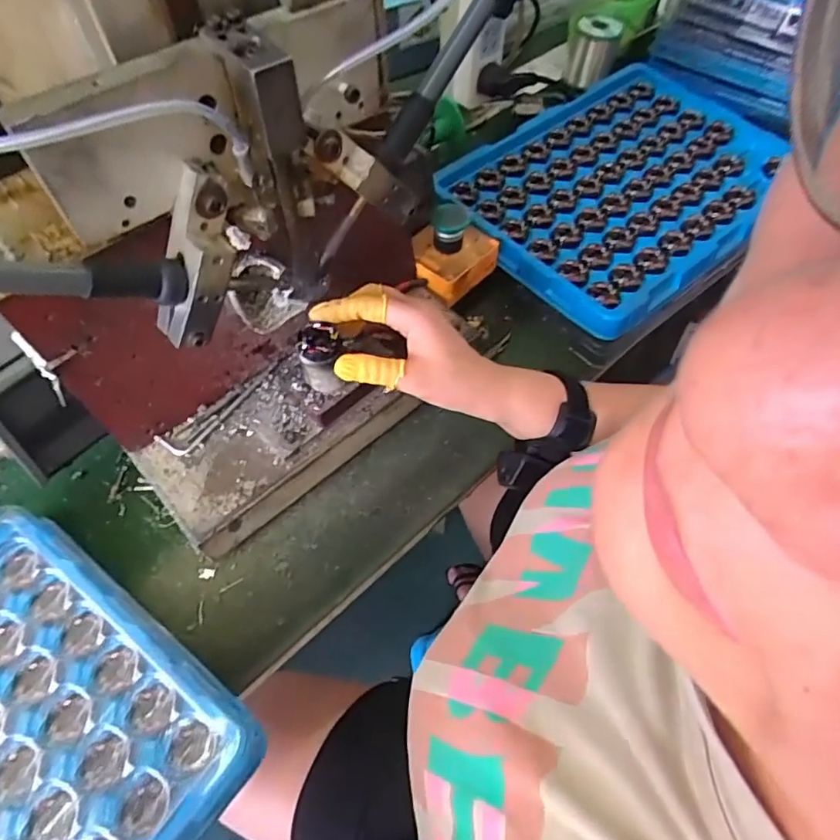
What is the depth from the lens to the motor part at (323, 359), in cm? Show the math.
Edge pixels: (319, 322), (323, 394)
True size across the line of sight ≈ 5.4 cm
Size in the image = √((323 - 319)² + (394 - 322)²) = 72 px
Focal length ≈ 550 px
Distance from the camera = focal length × true size / size in the image = 550 × 5.4 / 72 = 41.2 cm
